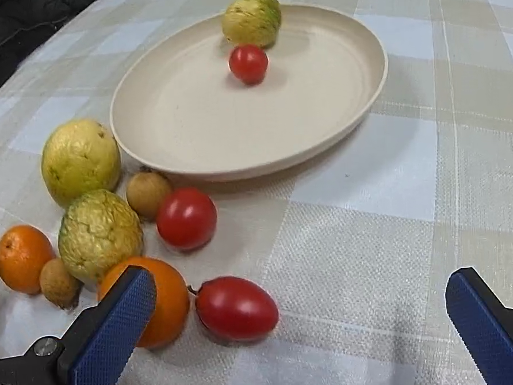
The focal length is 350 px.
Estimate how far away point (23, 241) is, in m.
0.153
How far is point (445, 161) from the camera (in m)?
0.194
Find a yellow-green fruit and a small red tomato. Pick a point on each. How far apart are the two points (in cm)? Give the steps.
Yellow-green fruit: at (81, 159), depth ~ 17.1 cm
Small red tomato: at (248, 63), depth ~ 24.1 cm
Gap across the image ~ 11.1 cm
Depth gap = 24.1 - 17.1 = 7.0 cm
Straight-line distance = sqrt(gap across the image**2 + depth gap**2) = sqrt(11.1**2 + 7.0**2) = 13.1 cm
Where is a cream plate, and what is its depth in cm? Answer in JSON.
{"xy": [180, 115], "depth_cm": 24.3}
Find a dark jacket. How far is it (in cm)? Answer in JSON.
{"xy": [24, 26], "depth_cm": 59.8}
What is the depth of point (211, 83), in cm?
26.3
